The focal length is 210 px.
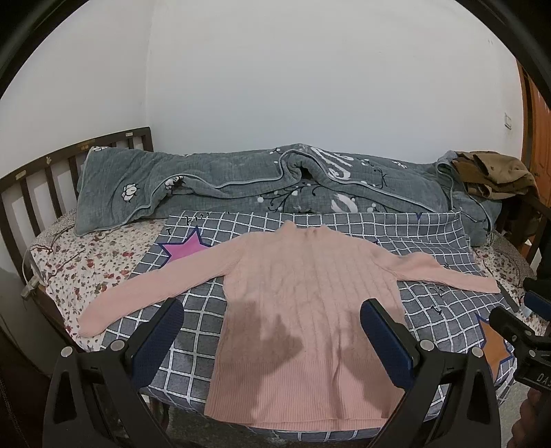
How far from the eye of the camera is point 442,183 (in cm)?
62.1

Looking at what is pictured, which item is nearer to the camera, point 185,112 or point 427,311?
point 427,311

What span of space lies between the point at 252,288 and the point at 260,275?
1.56 inches

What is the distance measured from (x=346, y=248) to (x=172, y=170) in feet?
2.098

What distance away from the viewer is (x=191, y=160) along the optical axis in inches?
29.18

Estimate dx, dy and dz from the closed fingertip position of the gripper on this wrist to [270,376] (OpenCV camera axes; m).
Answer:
(-0.002, 0.164, 0.131)

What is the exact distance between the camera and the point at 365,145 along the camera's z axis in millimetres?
888

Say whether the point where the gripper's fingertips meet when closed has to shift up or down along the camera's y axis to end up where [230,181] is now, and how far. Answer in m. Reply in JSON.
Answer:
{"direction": "up", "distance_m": 0.225}

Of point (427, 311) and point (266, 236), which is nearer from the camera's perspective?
point (427, 311)

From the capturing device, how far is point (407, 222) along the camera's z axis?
586 millimetres

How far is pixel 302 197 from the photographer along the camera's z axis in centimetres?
65.1

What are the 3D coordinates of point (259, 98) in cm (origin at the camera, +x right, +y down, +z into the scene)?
(-6.1, -68.1, 85.8)

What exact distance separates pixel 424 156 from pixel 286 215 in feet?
2.804

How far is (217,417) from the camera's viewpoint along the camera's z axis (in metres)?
0.215

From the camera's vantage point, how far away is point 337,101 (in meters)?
0.810

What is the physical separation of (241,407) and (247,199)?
0.566 meters

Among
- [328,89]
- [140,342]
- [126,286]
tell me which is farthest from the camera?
[328,89]

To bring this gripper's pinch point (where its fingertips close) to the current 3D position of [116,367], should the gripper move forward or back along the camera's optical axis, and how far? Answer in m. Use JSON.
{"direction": "back", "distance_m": 0.080}

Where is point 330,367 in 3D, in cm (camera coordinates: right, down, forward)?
(8.7, 19.1, 26.6)

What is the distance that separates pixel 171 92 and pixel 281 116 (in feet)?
2.096

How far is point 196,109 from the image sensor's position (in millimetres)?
913

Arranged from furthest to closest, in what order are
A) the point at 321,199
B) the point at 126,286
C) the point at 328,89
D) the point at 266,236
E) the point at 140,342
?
1. the point at 328,89
2. the point at 321,199
3. the point at 266,236
4. the point at 126,286
5. the point at 140,342

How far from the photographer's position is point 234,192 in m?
0.655

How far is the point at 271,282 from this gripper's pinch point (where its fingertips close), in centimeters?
27.7

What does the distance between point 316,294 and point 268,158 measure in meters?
0.524

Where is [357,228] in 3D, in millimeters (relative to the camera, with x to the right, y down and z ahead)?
(257, -32, 598)

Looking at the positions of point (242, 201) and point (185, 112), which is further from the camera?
point (185, 112)
